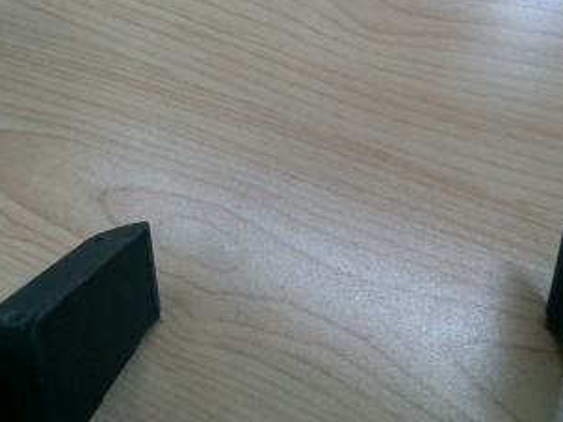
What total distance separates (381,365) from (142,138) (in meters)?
0.09

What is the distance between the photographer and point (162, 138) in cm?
12.4

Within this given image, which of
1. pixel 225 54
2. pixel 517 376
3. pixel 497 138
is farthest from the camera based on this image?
pixel 225 54

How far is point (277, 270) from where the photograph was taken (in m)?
0.10

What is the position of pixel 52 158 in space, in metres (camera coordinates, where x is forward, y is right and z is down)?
(0.123, -0.066, -0.015)

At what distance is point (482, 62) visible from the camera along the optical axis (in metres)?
0.13

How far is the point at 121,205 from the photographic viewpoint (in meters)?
0.11

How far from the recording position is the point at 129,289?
0.249ft

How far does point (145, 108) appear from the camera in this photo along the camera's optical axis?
13.0 centimetres

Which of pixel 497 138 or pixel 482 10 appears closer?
pixel 497 138

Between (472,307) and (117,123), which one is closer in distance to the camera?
(472,307)

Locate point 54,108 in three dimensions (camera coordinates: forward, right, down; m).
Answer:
(0.132, -0.071, -0.032)

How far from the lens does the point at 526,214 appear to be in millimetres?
103

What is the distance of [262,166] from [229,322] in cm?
4.4

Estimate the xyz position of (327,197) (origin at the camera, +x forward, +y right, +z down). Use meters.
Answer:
(0.110, 0.013, -0.004)

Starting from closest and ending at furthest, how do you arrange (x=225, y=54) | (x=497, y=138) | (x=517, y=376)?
(x=517, y=376) → (x=497, y=138) → (x=225, y=54)

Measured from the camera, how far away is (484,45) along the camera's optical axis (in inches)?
5.23

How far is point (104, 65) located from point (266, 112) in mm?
59

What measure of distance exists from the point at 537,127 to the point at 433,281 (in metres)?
0.06

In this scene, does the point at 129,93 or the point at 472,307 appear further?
the point at 129,93

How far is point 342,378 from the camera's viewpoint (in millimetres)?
88

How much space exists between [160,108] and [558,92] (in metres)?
0.13
